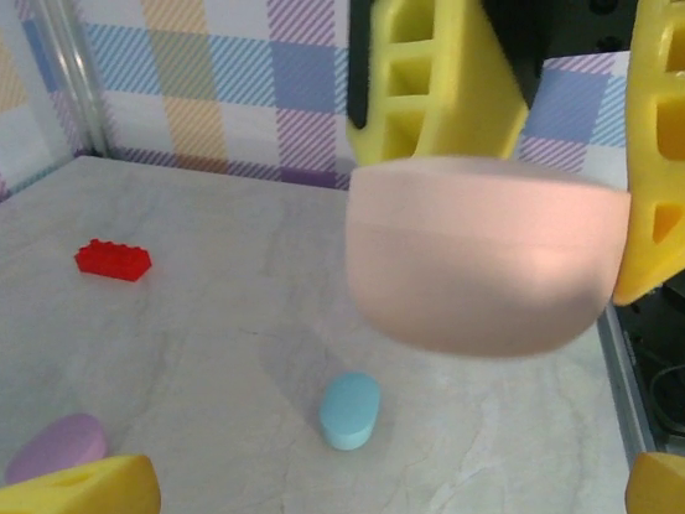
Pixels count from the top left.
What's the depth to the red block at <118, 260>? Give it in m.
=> 0.486 m.
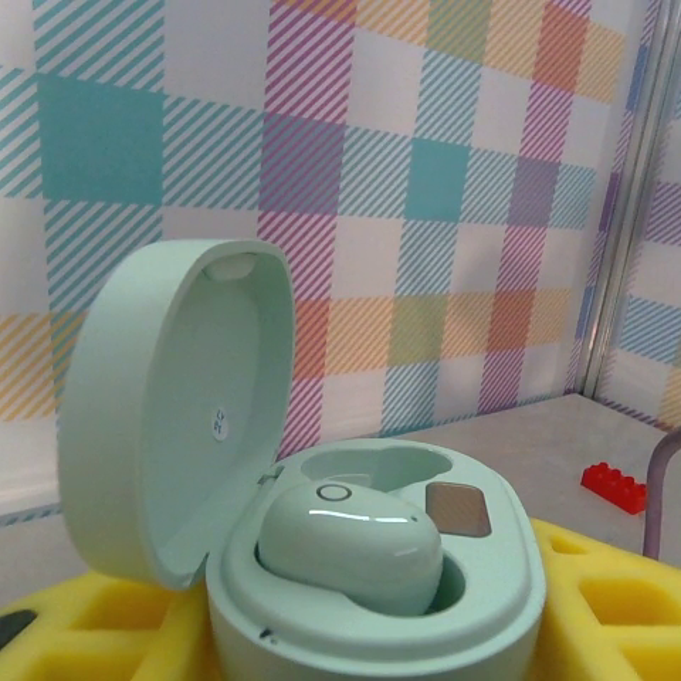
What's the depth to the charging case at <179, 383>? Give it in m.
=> 0.070 m.
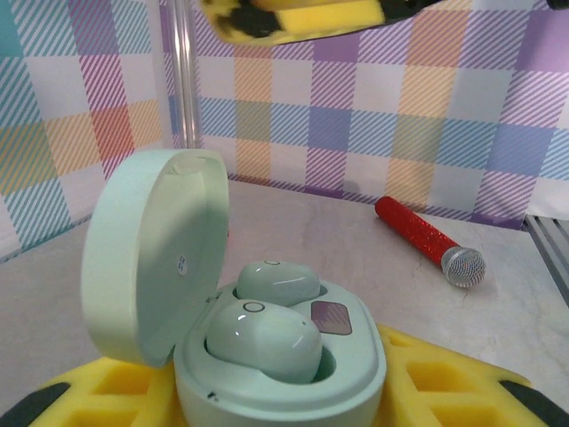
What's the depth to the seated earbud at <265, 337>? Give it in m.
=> 0.058 m.
